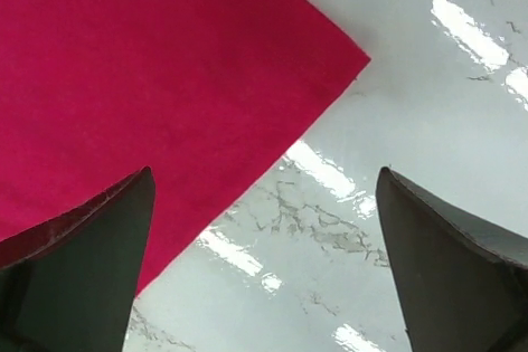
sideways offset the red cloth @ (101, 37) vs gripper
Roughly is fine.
left by 3 in
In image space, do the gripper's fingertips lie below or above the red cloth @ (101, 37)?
below
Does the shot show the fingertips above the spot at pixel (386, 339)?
yes
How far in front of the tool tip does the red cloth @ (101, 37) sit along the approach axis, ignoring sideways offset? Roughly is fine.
3 in
